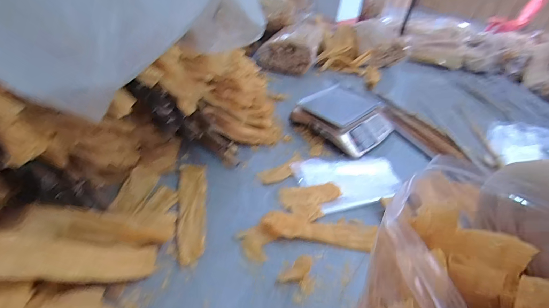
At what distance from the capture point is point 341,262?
688 mm

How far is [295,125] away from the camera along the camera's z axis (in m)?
1.129

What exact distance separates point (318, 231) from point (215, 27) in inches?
22.81

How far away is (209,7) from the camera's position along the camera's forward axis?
63.4 cm

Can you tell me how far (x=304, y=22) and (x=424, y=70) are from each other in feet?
2.755

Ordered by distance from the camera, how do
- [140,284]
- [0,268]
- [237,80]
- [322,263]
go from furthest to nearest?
[237,80]
[322,263]
[140,284]
[0,268]

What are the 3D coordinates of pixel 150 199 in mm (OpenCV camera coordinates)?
(-352, 130, 792)

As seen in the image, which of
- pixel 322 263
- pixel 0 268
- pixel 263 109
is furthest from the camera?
pixel 263 109

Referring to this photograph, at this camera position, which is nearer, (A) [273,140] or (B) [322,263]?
(B) [322,263]

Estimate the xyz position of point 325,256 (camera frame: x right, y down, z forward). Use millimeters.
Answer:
(126, 255, 695)

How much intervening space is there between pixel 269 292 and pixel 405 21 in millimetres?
2355

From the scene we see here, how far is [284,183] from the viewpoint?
0.887 metres

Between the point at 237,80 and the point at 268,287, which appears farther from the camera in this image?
the point at 237,80

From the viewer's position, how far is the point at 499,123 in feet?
4.283

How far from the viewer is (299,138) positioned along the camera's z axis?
1.102m

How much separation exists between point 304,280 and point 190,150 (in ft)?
1.771

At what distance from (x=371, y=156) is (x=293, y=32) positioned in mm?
992

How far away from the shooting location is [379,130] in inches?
44.19

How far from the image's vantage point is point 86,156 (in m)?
0.691

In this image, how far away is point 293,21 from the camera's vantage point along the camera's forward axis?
170.3cm

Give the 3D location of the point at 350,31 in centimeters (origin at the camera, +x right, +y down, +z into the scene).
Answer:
(50.5, -81.1, 184.5)

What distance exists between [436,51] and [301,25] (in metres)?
1.019

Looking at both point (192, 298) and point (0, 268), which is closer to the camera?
point (0, 268)
